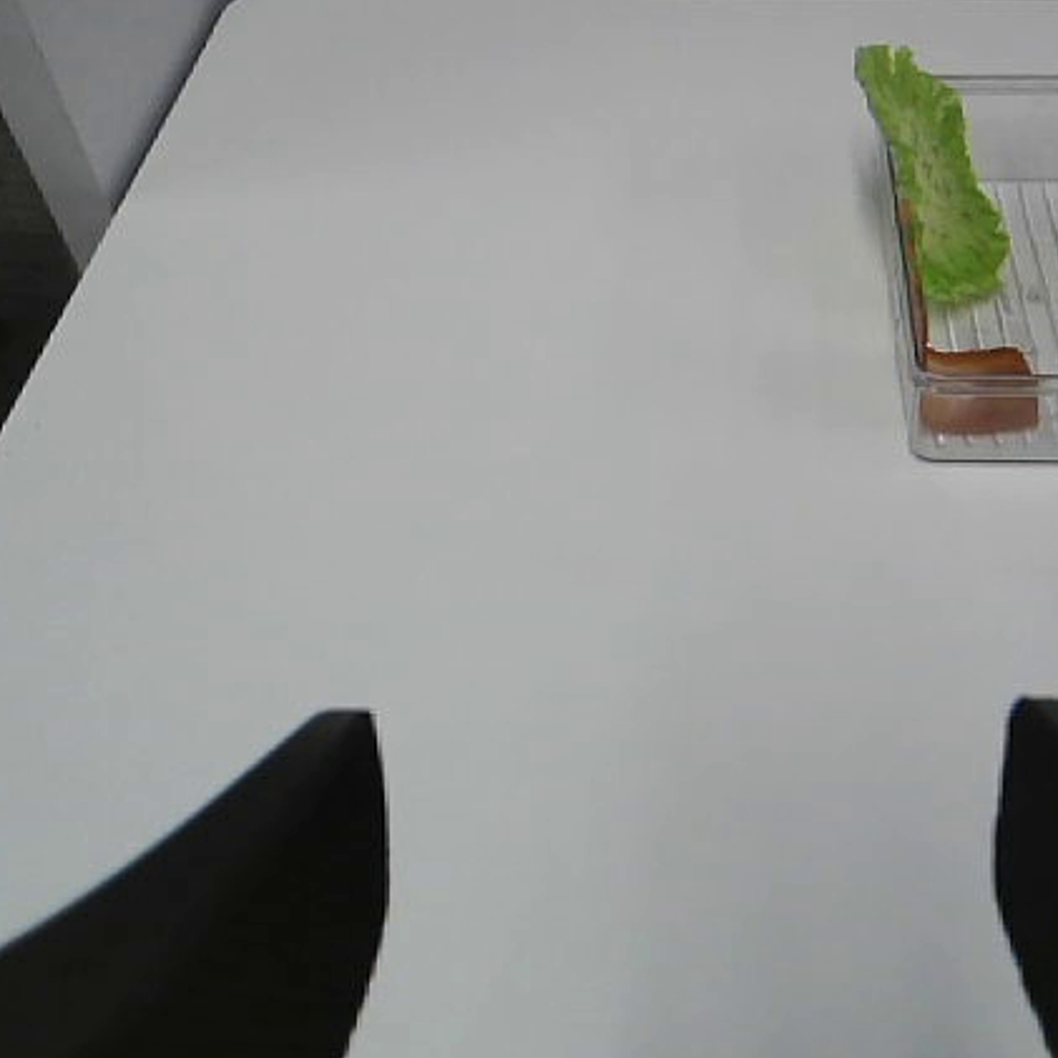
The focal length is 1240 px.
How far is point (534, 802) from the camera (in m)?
0.382
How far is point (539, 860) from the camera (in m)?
0.370
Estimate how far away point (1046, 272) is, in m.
0.542
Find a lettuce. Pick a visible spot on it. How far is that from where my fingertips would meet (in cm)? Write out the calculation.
Where the fingertips would meet: pixel (685, 791), depth ≈ 12.1 cm
Lettuce: pixel (961, 242), depth ≈ 51.9 cm
Forward = object depth − fingertip depth = 51.9 − 12.1 = 39.8 cm
Right of the fingertips ≈ 11.5 cm
Down from the fingertips ≈ -12.5 cm
Total distance = √(forward² + right² + down²) = √(39.8² + 11.5² + (-12.5)²) = 43.3 cm
